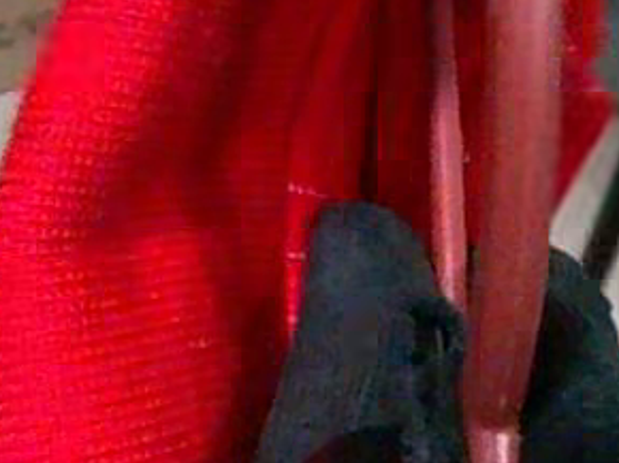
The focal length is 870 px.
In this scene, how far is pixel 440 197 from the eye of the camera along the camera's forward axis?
98mm

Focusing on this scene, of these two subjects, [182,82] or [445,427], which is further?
[182,82]

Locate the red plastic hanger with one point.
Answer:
(517,67)

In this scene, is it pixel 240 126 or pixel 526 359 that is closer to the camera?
pixel 526 359

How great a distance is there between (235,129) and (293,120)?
0.012 meters

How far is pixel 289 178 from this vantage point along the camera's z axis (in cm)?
10.3

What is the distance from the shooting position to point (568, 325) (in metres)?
0.072

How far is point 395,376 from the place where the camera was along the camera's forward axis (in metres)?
0.064

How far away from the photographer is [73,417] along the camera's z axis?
0.256 ft

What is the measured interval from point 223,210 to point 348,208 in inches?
0.52

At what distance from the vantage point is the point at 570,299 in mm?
75

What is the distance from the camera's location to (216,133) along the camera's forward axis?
3.50 inches

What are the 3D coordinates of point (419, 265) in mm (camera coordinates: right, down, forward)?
(10, 3, 78)

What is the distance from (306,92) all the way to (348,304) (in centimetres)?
3.9

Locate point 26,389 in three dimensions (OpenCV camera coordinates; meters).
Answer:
(-0.025, 0.014, 0.078)

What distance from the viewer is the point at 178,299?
8.5 cm
